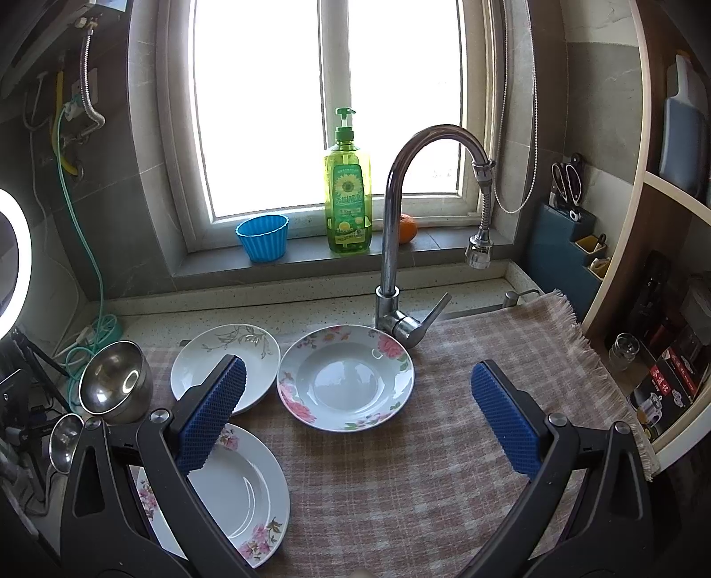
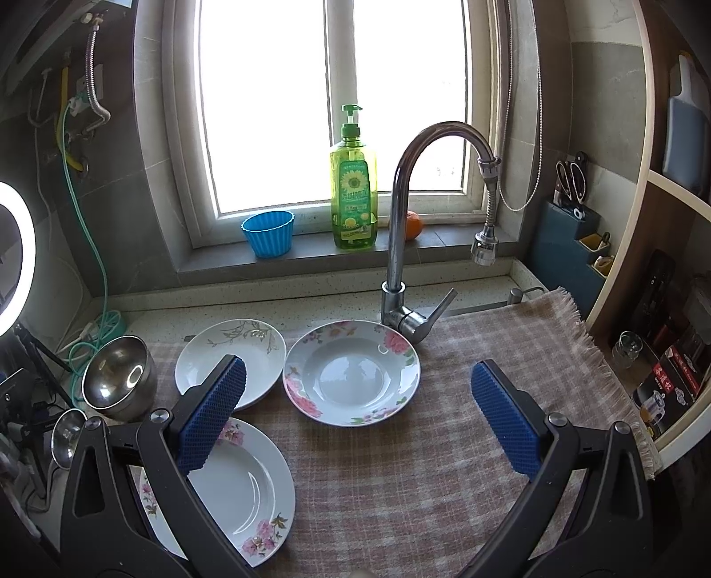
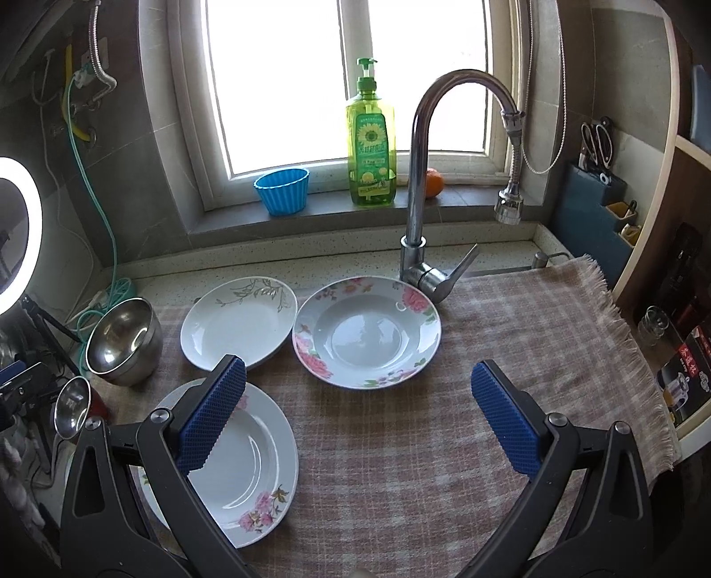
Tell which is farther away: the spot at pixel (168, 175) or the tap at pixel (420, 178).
the spot at pixel (168, 175)
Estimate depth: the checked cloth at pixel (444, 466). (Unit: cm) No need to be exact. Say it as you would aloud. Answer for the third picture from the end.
twenty-five centimetres
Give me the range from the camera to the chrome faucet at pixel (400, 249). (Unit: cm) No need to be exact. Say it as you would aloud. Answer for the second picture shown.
thirty-seven centimetres
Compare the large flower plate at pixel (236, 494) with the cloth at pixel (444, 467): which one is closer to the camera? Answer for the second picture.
the large flower plate
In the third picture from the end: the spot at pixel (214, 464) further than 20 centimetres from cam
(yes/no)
yes
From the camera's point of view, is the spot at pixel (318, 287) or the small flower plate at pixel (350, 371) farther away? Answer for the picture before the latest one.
the spot at pixel (318, 287)
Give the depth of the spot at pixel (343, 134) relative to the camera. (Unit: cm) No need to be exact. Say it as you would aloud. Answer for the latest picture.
fifty-four centimetres
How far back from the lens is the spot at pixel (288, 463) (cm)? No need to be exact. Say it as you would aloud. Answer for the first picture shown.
twenty-six centimetres
